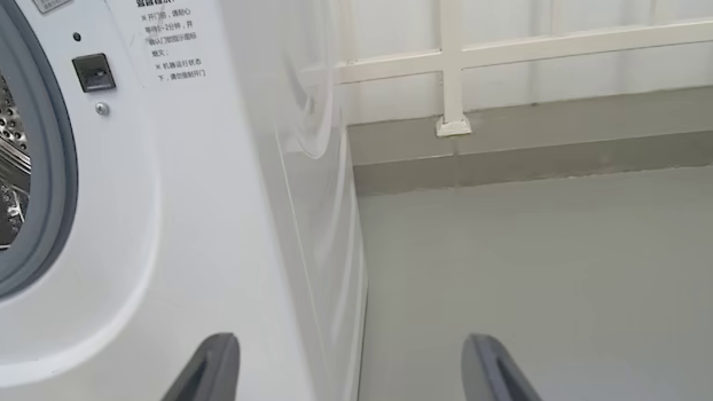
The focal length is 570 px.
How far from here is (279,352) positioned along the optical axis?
43.2 cm

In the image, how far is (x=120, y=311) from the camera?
1.430 feet

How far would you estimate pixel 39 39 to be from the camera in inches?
13.64

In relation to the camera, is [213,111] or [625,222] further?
[625,222]

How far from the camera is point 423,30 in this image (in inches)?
46.90

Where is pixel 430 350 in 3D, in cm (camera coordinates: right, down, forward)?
(10.0, 20.2, 75.3)

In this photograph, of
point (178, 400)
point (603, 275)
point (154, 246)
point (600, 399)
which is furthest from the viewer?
point (603, 275)

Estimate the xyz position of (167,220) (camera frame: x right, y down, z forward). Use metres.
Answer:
(-0.127, 0.014, 0.381)

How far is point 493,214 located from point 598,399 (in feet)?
1.51

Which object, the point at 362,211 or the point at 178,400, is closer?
the point at 178,400

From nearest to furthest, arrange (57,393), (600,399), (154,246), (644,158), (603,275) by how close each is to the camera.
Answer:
(154,246) < (57,393) < (600,399) < (603,275) < (644,158)

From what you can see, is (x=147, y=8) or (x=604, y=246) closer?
(x=147, y=8)

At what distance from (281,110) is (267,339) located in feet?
0.56

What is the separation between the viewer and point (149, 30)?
32.2 centimetres

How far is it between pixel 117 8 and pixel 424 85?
98.1cm

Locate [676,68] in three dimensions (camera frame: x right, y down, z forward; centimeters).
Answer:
(67.8, -27.7, 126.0)

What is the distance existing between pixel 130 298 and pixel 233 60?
0.21 m

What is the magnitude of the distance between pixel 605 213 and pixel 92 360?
2.816ft

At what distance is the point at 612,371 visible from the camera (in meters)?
0.68

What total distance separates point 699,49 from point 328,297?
1.10m

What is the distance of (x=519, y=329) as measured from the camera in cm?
76.8

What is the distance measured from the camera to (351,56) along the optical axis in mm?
1211

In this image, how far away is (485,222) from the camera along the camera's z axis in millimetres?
1031
